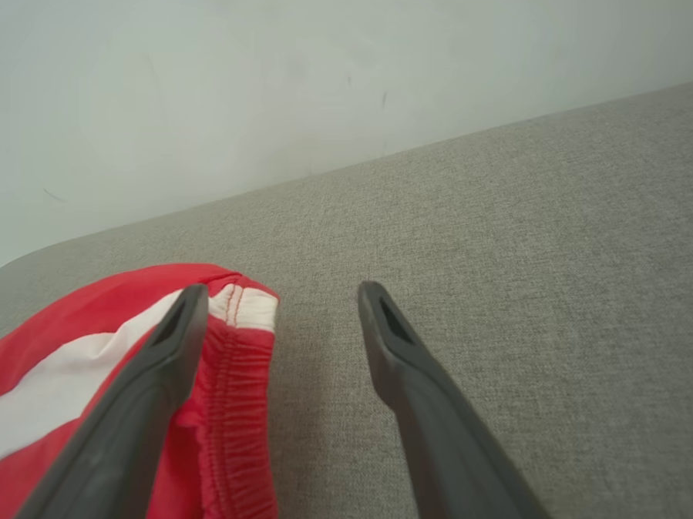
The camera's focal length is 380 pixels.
Q1. Find the distance between the gathered waistband at x=235, y=409 and the camera.
(a) 19 centimetres (b) 10 centimetres
A1. b

Q2. When you look at this picture and think about how far things are from the camera, which would you say is nearer, the spot at x=649, y=406 or the spot at x=304, y=374?
(a) the spot at x=304, y=374 (b) the spot at x=649, y=406
A2. b

Q3. The gathered waistband at x=235, y=409 to the spot at x=123, y=128, how far?
(a) 75 centimetres (b) 32 centimetres (c) 114 centimetres (d) 49 centimetres
A3. d

Q4. How far into the scene is the spot at x=437, y=161, counting from the camera?
(a) 46 centimetres (b) 28 centimetres
A4. b

Q5. Need to know how much deeper the spot at x=159, y=70 is than the spot at x=277, y=203.
(a) 11 centimetres (b) 21 centimetres
A5. a

